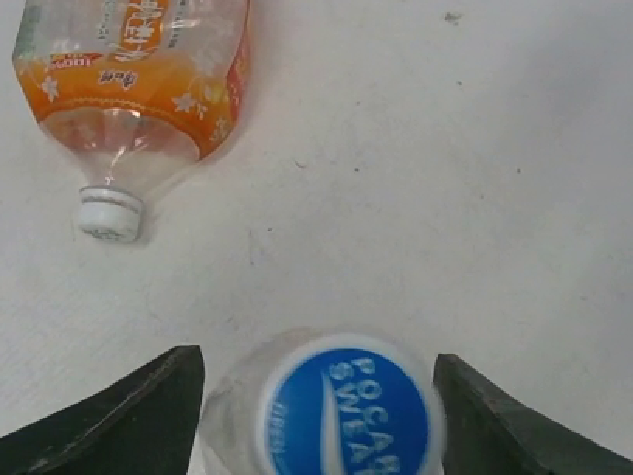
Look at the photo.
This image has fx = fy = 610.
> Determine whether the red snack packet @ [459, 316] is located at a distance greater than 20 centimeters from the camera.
I don't see a red snack packet.
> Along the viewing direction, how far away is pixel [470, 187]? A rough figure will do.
35 centimeters.
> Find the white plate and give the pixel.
I can't spot any white plate.
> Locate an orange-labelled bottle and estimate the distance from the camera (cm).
[138, 41], 33 centimeters
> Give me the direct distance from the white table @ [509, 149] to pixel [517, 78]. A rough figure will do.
5 centimeters.
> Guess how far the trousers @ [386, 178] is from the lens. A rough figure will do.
I can't see the trousers here.
